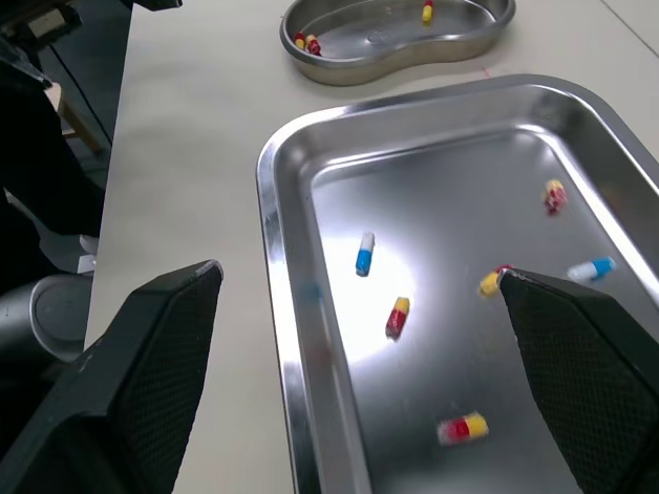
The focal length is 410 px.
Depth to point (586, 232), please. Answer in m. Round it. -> Roughly 0.24 meters from the viewpoint.
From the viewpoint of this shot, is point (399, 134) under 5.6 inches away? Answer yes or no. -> no
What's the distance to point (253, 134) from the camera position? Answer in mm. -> Approximately 297 millimeters.
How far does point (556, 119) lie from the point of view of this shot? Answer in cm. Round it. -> Close to 26 centimeters.
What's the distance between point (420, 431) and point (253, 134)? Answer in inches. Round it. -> Just about 9 inches.
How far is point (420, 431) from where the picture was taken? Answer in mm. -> Close to 187 millimeters.
